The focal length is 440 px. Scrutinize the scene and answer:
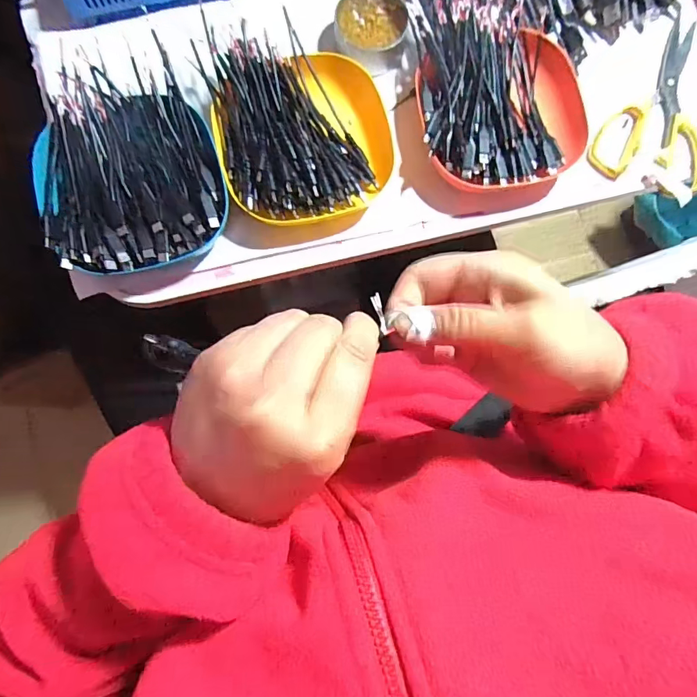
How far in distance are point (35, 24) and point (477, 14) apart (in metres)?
0.38

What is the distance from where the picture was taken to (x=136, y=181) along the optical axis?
358 mm

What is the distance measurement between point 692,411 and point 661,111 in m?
0.35

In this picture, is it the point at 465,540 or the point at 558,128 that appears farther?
the point at 558,128

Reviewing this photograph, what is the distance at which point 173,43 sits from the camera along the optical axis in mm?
374

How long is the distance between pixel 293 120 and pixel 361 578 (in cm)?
33.9

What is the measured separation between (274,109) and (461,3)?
17.3cm

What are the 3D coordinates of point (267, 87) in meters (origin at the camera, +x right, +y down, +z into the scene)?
(-0.063, -0.204, 0.363)

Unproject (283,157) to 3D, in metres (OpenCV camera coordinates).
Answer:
(-0.050, -0.146, 0.352)

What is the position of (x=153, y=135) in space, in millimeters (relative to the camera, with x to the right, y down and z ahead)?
(-156, -169, 367)

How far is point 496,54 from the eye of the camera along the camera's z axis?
37.8cm

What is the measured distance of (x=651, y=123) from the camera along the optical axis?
1.366 ft

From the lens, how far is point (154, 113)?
0.37 m

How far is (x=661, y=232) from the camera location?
0.76m

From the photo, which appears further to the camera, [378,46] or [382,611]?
[378,46]

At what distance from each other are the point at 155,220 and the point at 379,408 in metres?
0.24

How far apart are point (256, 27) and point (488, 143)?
0.20 meters

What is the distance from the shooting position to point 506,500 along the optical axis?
0.23 m

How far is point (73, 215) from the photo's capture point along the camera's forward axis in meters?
0.34

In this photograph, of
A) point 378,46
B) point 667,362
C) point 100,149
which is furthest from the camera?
point 378,46

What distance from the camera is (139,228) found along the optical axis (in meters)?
0.34

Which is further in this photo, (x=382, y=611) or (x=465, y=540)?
(x=465, y=540)

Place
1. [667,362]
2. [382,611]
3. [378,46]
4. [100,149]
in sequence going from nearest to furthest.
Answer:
[382,611]
[667,362]
[100,149]
[378,46]
